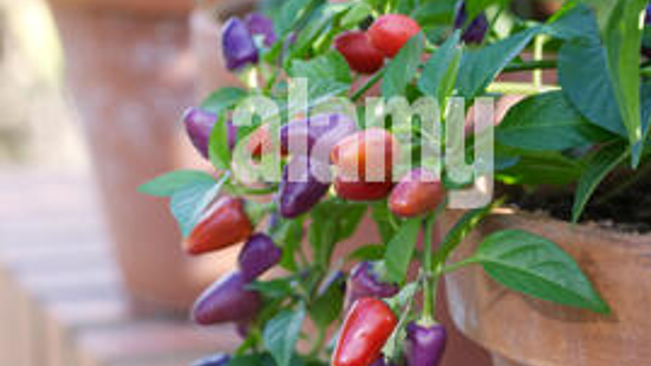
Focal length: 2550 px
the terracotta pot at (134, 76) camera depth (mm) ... 1499
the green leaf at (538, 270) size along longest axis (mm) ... 47
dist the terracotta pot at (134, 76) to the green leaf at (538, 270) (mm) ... 702
